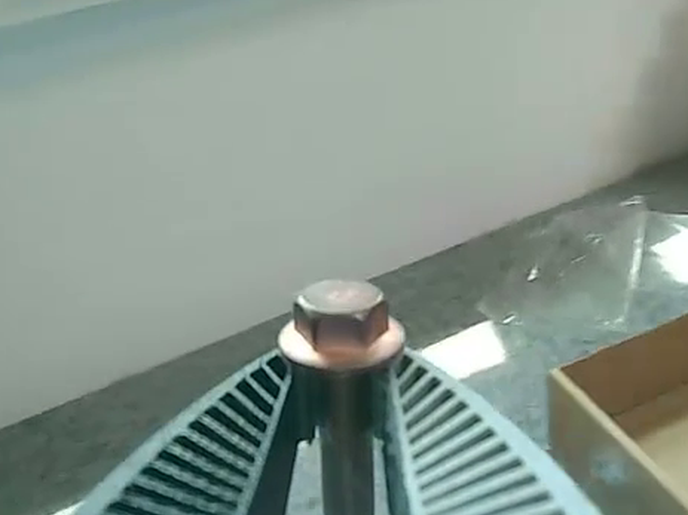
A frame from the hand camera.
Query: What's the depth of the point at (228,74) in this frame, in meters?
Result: about 0.428 m
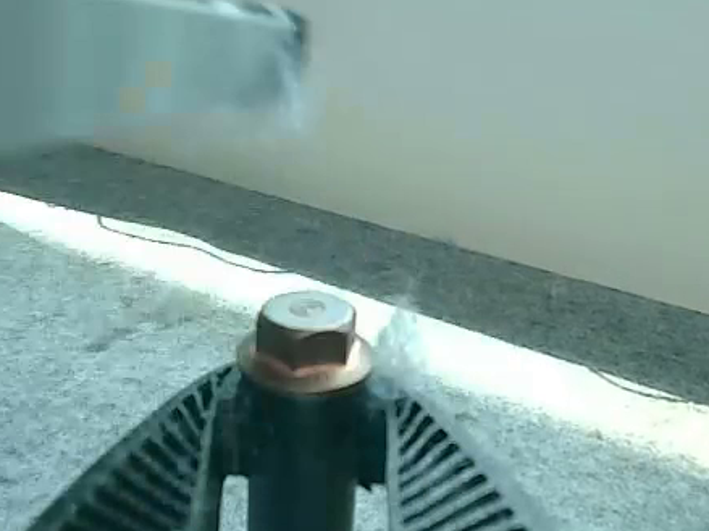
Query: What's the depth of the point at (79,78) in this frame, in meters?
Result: about 0.085 m
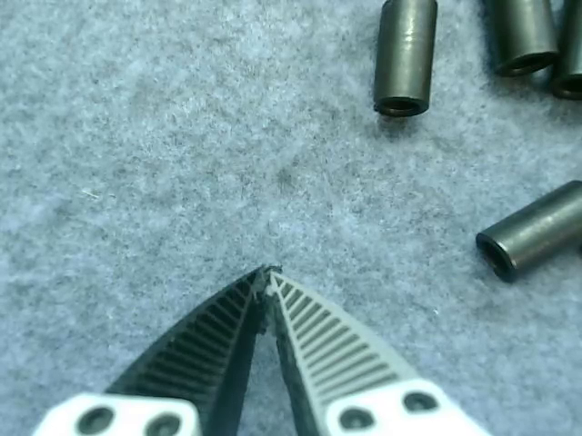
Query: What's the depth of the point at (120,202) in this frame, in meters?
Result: about 0.141 m
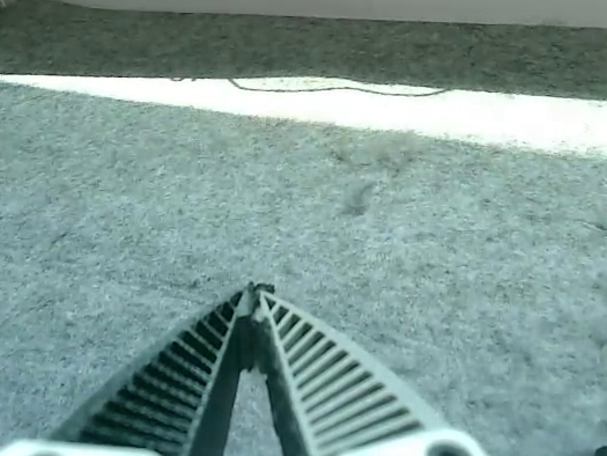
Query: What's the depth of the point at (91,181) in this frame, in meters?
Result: about 0.318 m
